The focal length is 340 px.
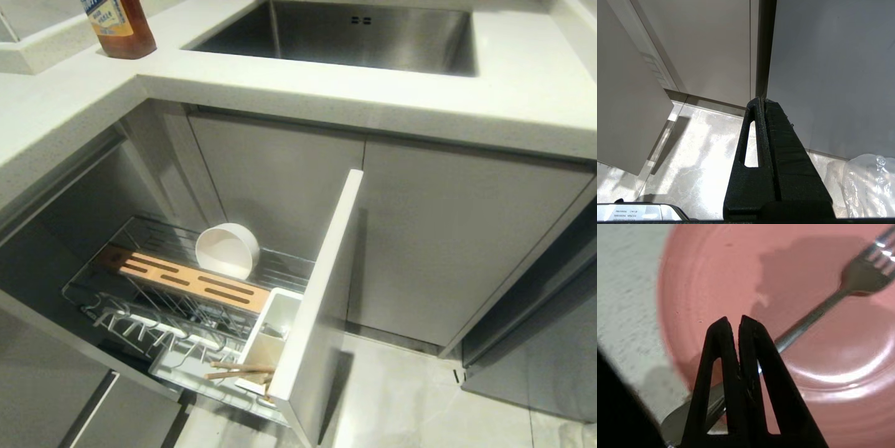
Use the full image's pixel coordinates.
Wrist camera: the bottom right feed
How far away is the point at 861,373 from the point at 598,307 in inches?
6.99

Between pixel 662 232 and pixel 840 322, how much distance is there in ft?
0.449

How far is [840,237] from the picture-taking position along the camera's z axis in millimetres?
223

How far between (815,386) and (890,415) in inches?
1.64

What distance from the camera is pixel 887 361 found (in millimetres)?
204

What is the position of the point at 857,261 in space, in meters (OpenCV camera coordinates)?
(0.066, -0.044, 0.216)

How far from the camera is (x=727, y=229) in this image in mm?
231

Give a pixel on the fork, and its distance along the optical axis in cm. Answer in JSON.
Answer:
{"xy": [844, 291], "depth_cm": 21.2}

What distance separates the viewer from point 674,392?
21.4cm

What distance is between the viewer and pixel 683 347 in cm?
20.5

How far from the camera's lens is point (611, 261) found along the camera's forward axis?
0.242m

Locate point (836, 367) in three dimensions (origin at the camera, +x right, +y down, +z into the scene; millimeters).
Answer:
(52, 19, 206)

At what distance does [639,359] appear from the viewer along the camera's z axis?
0.726 ft

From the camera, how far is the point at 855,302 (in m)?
0.213

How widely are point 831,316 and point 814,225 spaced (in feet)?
0.197
